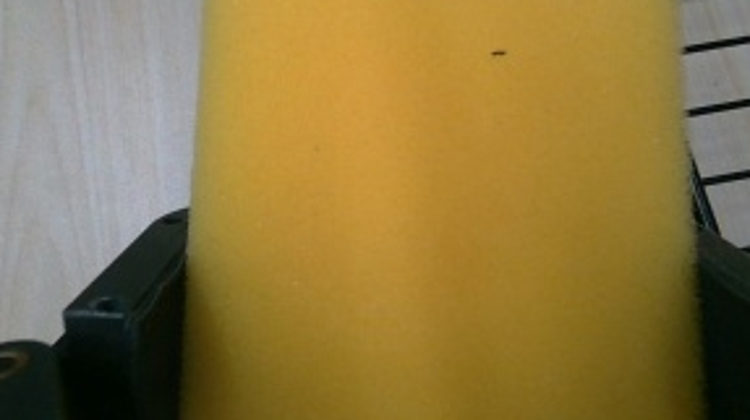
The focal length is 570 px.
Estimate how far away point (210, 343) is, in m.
0.074
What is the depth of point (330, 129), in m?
0.075
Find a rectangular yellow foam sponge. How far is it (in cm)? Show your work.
Pixel: (440, 319)
Endpoints: (194, 195), (685, 195)
Apparent size = 685 - 194 = 491 px
Real size: about 6.7 cm
Distance from the camera = focal length * real size / apparent size = 570 * 6.7 / 491 = 7.8 cm
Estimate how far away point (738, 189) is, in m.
0.169
